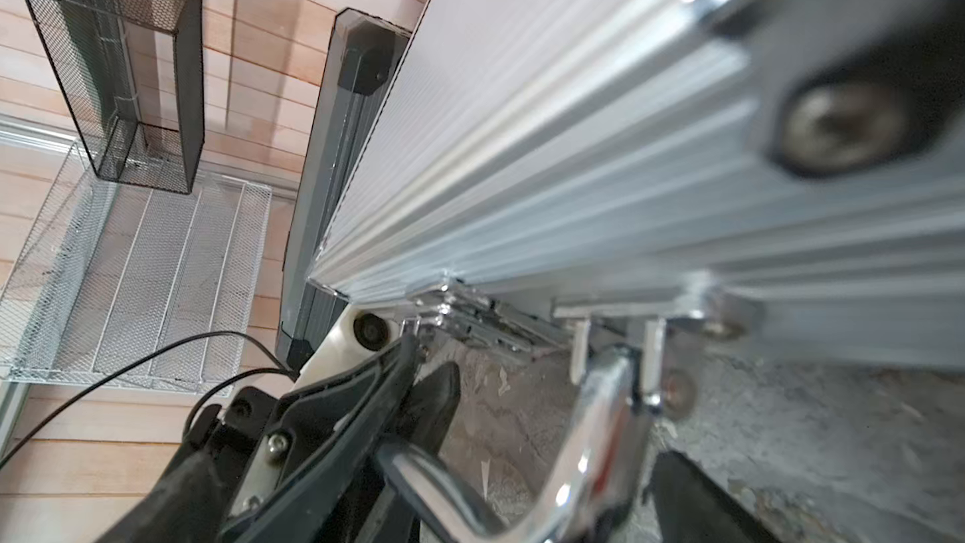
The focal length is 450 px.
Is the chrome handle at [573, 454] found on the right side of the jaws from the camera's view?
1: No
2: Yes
2
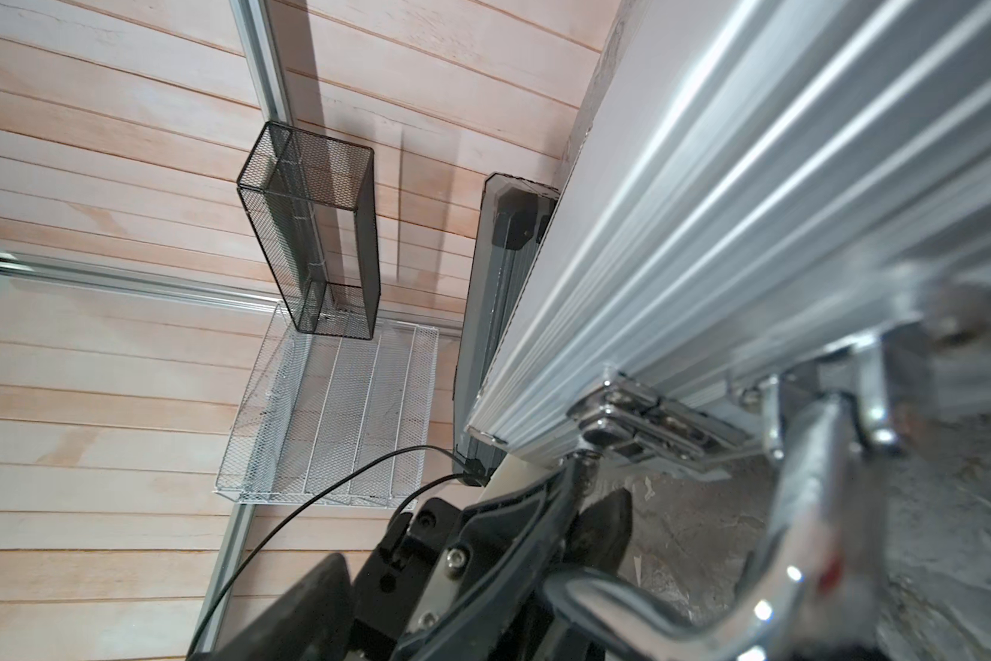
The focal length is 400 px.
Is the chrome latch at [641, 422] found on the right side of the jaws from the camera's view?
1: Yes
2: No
1
